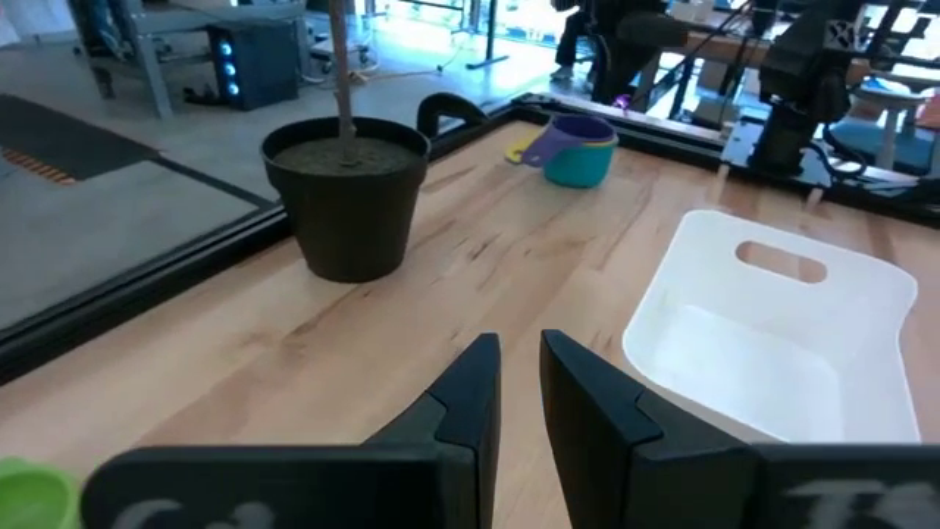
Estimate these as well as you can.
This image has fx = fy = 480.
Query: Horizontal alignment with the dark plant pot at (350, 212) requires moving which way, left or right?
Result: Left
Query: I'm the arm. In my wrist camera, how far is the green cup above or below where I'm pointing? Round it.
Result: 11 cm down
Query: For alignment with the green cup, would you move the gripper left or right?
Result: Left
Query: How deep is the dark plant pot relative to the fingertips, in the gripper's pointing direction? Round it.
Result: 23 cm
Query: Ignoring left-right and up-down, how far ahead of the fingers along the gripper's pointing direction is the green cup? Round it.
Result: 7 cm
